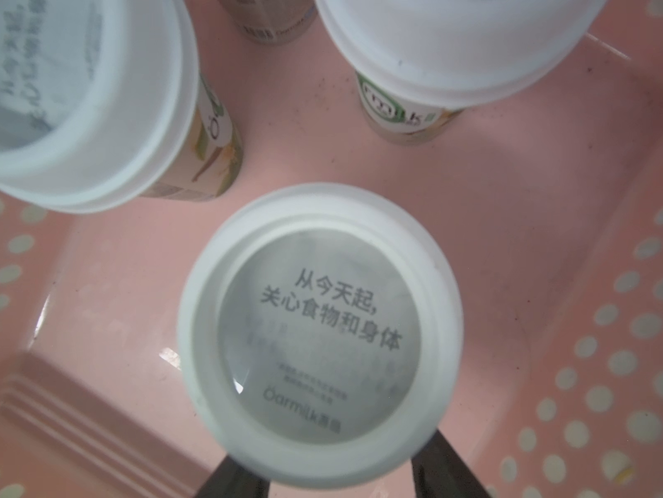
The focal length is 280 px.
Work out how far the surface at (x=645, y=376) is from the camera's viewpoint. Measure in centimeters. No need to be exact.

9cm

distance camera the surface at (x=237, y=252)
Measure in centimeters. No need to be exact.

7cm

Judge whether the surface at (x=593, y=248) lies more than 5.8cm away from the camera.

Yep

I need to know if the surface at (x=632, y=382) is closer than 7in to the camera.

Yep

